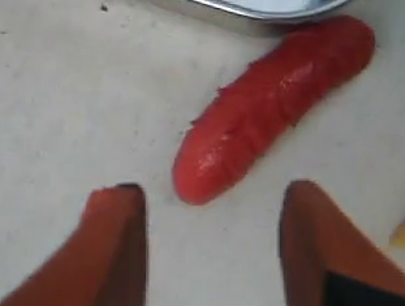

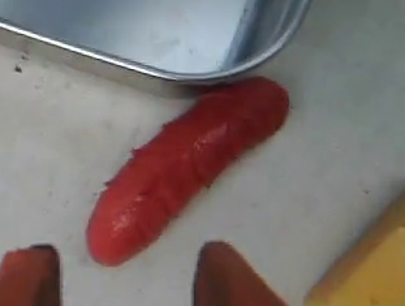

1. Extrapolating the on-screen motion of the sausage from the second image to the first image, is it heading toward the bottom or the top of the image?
The top
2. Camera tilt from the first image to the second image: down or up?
Up
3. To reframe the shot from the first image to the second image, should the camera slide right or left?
Right
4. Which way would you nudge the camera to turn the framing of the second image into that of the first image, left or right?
Left
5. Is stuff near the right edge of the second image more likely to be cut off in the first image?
Yes
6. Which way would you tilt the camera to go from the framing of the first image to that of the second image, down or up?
Up
